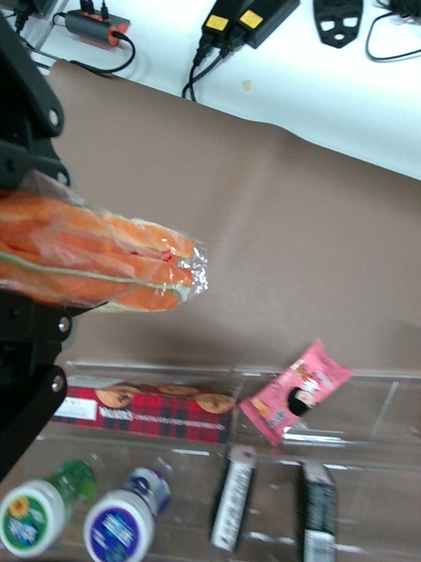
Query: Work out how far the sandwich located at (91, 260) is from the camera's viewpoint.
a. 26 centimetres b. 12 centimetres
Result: b.
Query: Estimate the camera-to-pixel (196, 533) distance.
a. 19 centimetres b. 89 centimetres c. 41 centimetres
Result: c.
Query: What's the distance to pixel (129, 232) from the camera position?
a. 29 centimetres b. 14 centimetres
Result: b.
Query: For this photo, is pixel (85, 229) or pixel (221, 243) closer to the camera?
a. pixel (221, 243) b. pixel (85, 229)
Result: b.
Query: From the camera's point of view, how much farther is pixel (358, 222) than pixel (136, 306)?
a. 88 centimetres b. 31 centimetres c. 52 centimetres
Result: b.
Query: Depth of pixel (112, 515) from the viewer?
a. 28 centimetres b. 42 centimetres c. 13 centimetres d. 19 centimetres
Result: a.
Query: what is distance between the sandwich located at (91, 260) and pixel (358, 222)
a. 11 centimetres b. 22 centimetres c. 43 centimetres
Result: c.
